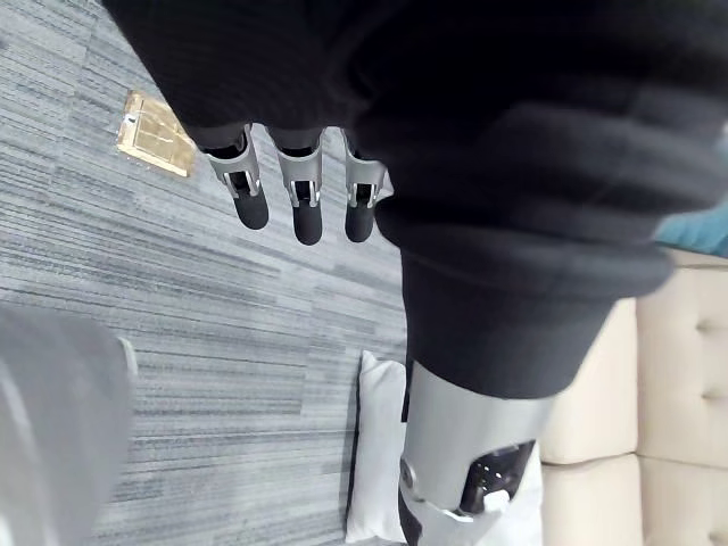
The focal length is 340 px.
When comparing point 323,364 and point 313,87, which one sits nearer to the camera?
point 313,87

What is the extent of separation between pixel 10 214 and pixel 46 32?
0.258 meters

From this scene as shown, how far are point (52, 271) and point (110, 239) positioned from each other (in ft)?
0.251

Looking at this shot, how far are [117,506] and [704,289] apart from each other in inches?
58.59

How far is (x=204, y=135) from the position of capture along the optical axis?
0.101 meters

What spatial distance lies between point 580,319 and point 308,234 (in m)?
0.153

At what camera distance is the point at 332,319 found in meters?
0.729

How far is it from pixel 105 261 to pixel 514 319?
0.581 meters

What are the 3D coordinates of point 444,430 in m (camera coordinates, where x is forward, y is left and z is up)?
(0.070, -0.014, -0.030)

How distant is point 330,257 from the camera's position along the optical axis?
73.4 centimetres

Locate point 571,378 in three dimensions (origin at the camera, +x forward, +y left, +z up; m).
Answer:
(0.070, -0.040, -0.019)

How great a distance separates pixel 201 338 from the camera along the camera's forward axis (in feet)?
1.820

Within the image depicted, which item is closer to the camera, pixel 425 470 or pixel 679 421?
pixel 425 470

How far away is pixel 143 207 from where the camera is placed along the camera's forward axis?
20.26 inches

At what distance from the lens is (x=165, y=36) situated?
6.1 cm

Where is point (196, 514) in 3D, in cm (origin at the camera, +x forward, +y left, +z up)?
(53.3, 27.4, -35.7)

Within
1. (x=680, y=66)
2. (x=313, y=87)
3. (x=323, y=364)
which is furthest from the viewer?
(x=323, y=364)

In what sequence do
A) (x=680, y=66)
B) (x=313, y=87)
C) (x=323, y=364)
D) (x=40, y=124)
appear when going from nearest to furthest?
1. (x=680, y=66)
2. (x=313, y=87)
3. (x=40, y=124)
4. (x=323, y=364)

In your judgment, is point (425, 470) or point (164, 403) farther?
point (164, 403)

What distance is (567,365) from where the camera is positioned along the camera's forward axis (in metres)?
0.065

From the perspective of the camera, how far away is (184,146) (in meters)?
0.559

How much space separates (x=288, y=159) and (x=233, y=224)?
510 millimetres

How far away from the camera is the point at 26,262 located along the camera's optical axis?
0.427m
